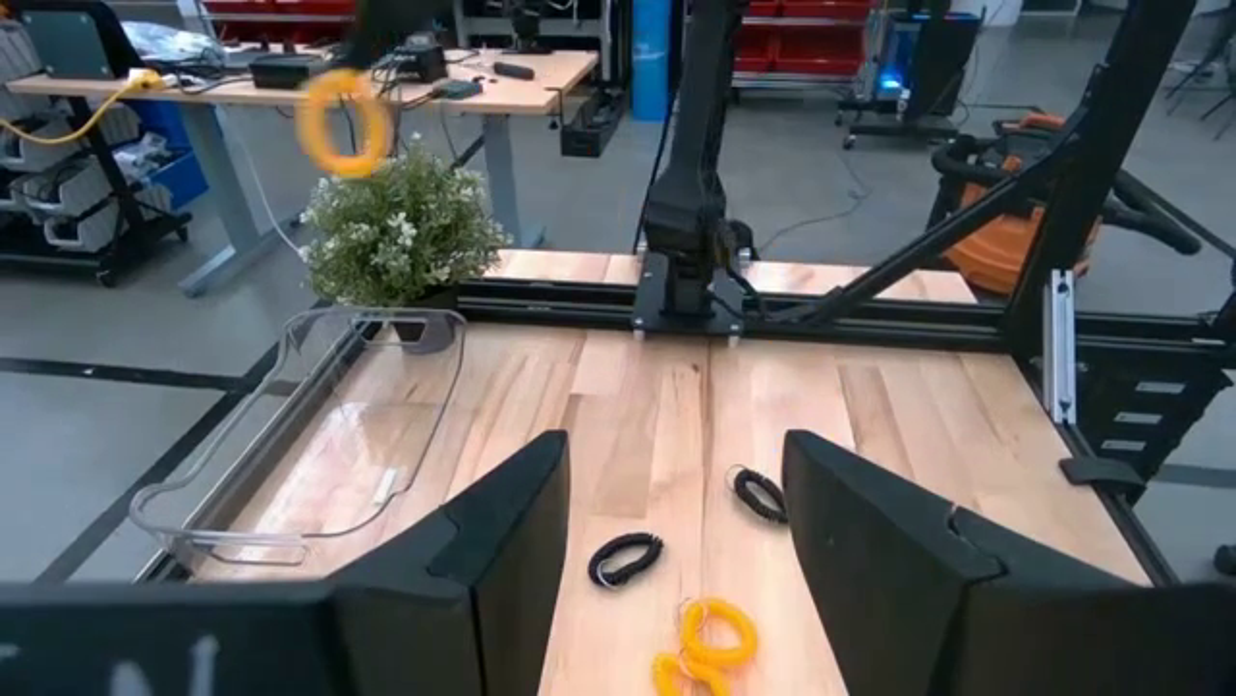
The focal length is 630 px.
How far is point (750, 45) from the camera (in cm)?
402.7
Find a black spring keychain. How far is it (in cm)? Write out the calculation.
Position in the image: (607, 579)
Endpoints: (592, 579), (656, 536)
Span in pixels = sqrt((656 - 592)^2 + (579 - 536)^2) = 77 px
Real span ≈ 6.0 cm
Distance from the camera = focal length * real span / span in pixels = 630 * 6.0 / 77 = 49.1 cm
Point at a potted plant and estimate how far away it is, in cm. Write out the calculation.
Position in the image: (414, 240)
Endpoints: (311, 276), (484, 204)
Span in pixels = sqrt((484 - 311)^2 + (276 - 204)^2) = 187 px
Real span ≈ 18.1 cm
Distance from the camera = focal length * real span / span in pixels = 630 * 18.1 / 187 = 61.0 cm
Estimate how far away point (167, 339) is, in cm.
220.3
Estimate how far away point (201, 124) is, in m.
2.357
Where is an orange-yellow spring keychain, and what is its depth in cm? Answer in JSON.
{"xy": [702, 660], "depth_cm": 41.4}
